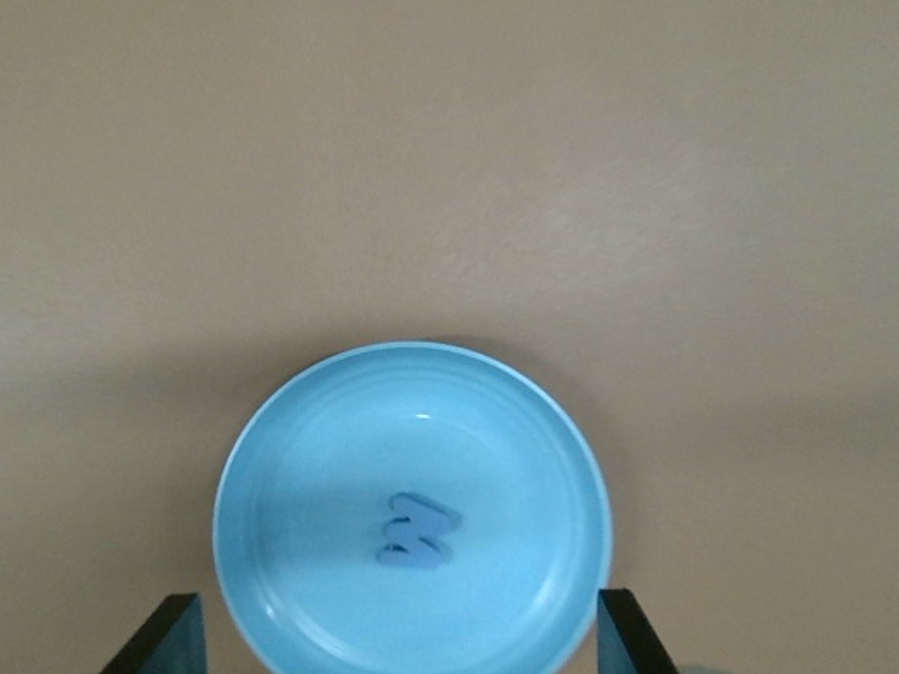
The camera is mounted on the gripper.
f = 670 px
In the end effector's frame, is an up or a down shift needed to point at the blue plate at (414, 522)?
down

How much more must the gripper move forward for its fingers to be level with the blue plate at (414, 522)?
~0.177 m

